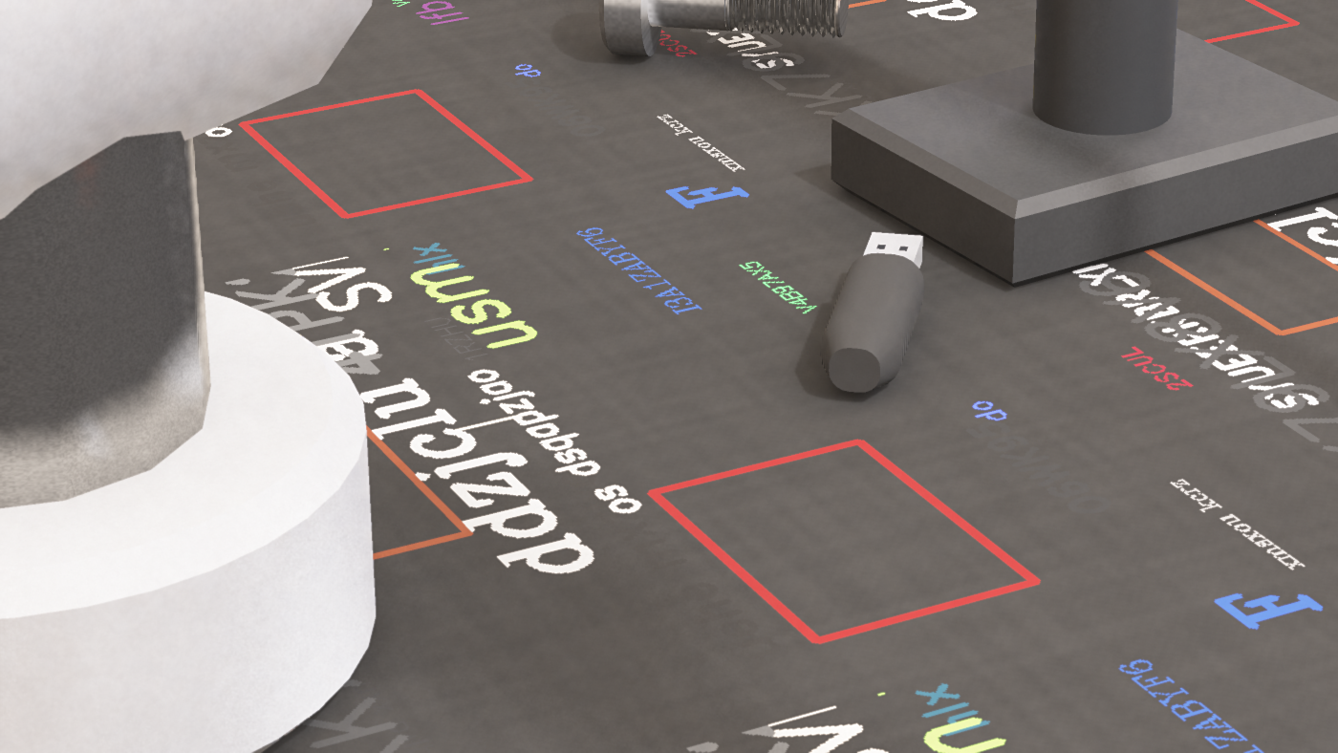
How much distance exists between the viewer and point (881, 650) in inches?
18.34

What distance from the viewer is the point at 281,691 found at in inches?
17.25

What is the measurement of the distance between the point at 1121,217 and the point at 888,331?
0.061 meters

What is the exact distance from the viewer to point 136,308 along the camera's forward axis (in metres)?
0.428

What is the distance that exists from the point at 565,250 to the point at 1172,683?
0.161 meters

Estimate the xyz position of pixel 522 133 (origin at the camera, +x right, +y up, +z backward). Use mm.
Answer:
(-26, 43, -629)

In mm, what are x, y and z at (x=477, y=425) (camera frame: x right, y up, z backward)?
(-28, -7, -526)

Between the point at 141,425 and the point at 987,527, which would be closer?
the point at 141,425

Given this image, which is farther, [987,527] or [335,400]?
[987,527]

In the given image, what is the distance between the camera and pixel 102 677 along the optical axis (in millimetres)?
420

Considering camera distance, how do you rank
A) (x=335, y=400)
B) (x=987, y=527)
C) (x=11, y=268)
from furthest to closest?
(x=987, y=527) > (x=335, y=400) > (x=11, y=268)

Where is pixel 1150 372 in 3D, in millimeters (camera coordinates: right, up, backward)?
(73, 1, -540)

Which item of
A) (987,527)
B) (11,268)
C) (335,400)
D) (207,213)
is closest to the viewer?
(11,268)

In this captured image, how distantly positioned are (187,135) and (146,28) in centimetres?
2.8

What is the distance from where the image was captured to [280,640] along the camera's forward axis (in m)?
0.436

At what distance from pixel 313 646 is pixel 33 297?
0.188 feet

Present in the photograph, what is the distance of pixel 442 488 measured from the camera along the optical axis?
1.667 ft

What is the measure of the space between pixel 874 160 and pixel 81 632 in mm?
213

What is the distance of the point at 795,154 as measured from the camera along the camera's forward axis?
2.032 ft

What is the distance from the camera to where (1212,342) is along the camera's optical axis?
54.9cm

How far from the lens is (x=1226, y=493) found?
1.655 feet

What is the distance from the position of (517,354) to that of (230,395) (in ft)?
0.319

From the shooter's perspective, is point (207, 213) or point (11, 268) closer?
point (11, 268)
